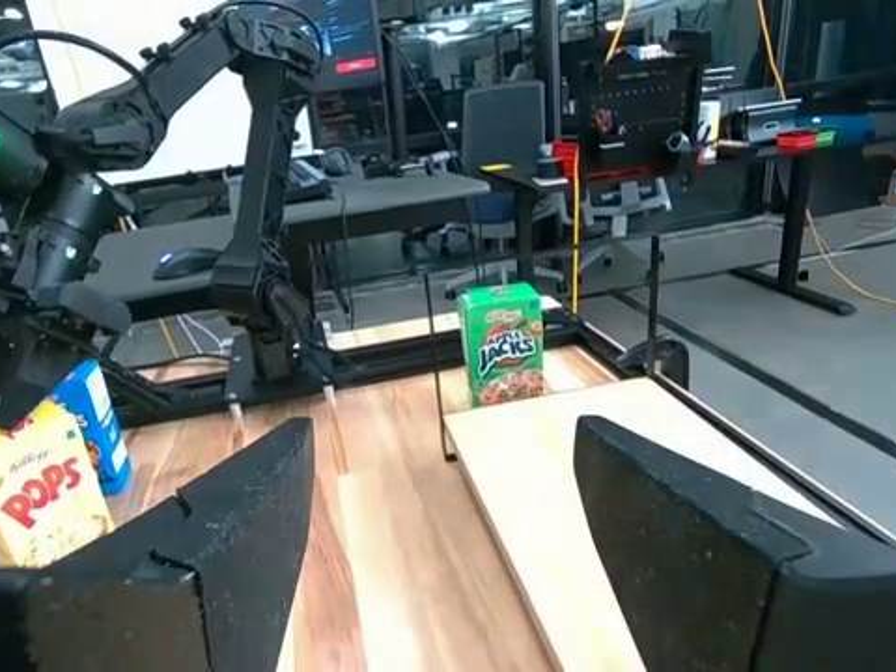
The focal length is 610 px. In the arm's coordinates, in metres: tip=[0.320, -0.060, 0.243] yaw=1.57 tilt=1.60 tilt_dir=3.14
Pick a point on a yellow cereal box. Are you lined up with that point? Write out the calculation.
Yellow cereal box: pixel (36, 484)
Where the gripper would land, going straight down: below the image
Offset right in the image ~ -0.291 m
Offset up in the image ~ 0.284 m
Image right, in the arm's axes = (cos(yaw), sin(yaw)) = (cos(1.57), sin(1.57)) = (0.001, 1.000)
Image up, in the arm's axes = (-sin(yaw), cos(yaw)) = (-1.000, 0.001)
Move = offset right * image right + offset up * image up = -0.291 * (0.001, 1.000) + 0.284 * (-1.000, 0.001) = (-0.284, -0.291) m
New position = tip + move = (0.320, -0.060) + (-0.284, -0.291) = (0.036, -0.351) m
Distance to move = sqrt((-0.284)**2 + (-0.291)**2) = 0.407 m
Lined up (within 0.02 m)? 0.407 >= 0.02, so no
